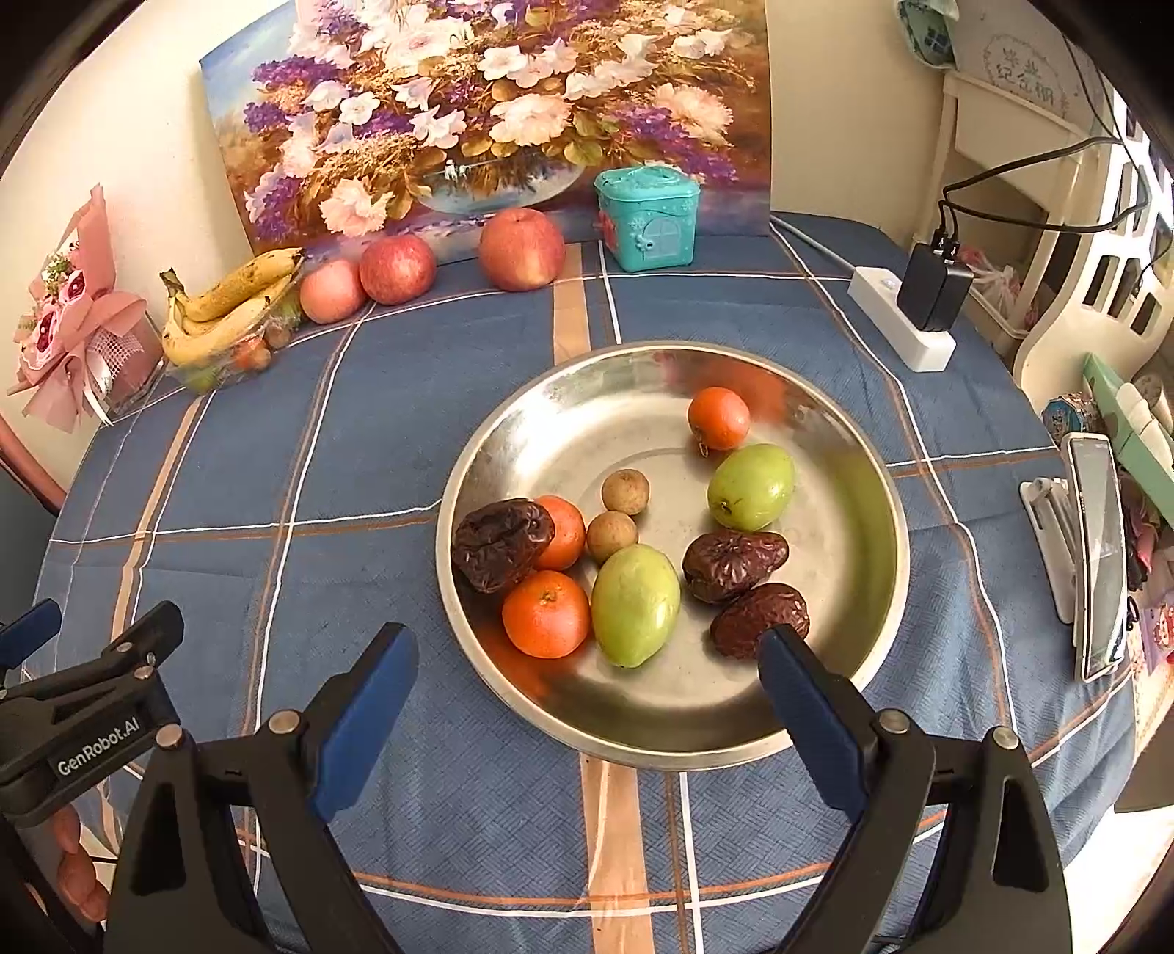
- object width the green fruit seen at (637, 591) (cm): 3.7
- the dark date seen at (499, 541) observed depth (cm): 18.3
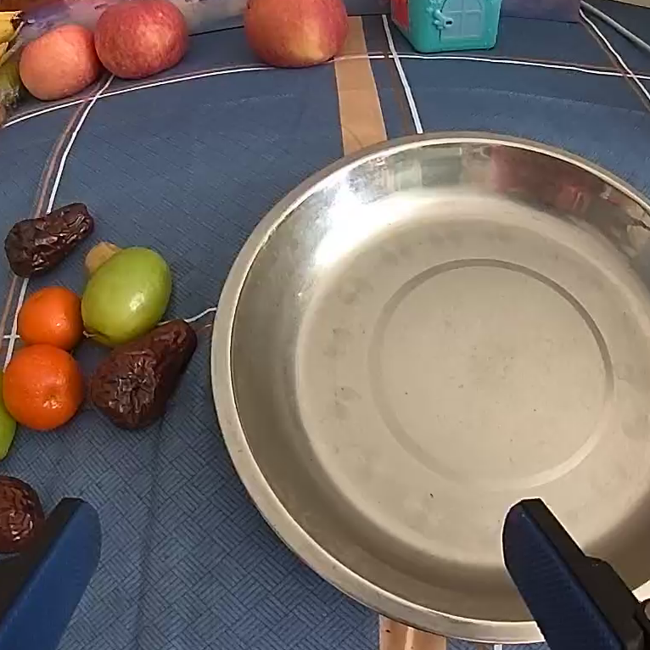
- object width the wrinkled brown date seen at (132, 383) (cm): 3.3
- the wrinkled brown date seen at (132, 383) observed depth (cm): 20.9
